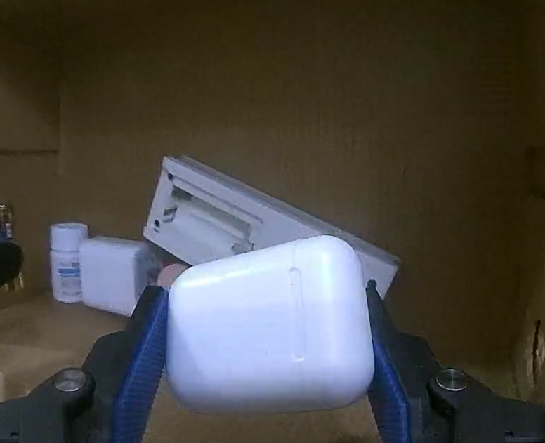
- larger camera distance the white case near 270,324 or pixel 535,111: pixel 535,111
